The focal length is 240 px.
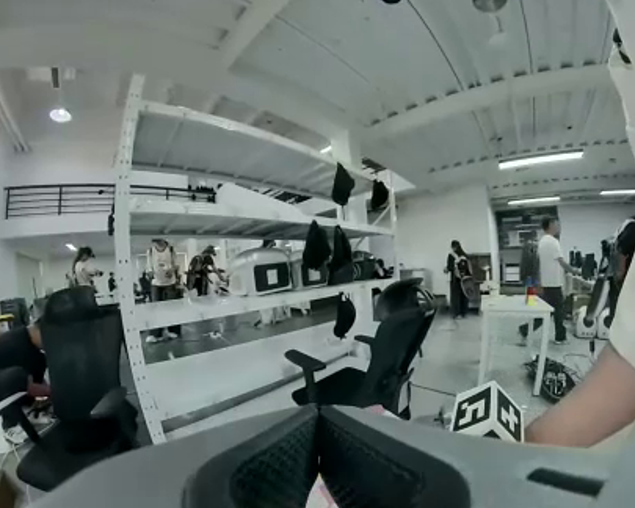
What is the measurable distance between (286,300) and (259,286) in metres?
0.161

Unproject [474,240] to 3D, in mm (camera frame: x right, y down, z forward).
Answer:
(3200, -357, 4402)

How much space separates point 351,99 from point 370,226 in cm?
149.1

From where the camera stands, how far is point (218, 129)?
0.995 m

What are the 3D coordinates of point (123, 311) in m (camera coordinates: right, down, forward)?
(-0.656, 0.171, 0.643)

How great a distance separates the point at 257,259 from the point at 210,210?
1.223 ft

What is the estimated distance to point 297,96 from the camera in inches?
78.24

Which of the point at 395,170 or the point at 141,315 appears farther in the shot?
the point at 395,170

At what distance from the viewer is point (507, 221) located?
442.2cm

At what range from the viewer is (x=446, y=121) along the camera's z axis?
8.550 ft

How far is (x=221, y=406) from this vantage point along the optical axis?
4.487 ft

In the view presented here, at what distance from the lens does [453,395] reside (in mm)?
1553

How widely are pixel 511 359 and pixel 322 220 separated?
259.9 cm

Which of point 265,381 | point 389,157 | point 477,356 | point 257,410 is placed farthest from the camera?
point 389,157

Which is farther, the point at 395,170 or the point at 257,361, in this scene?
the point at 395,170

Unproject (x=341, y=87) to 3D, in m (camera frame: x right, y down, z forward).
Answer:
(0.223, -1.593, 2.068)

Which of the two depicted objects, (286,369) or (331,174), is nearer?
(286,369)

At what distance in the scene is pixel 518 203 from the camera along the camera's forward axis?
425.5cm

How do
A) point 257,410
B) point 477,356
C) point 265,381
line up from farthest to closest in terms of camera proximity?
point 477,356 > point 257,410 > point 265,381

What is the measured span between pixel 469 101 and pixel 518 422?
2815mm

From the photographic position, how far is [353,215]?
239.5cm

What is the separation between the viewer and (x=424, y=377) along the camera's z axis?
6.405 ft

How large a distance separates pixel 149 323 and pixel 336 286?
107.5 centimetres
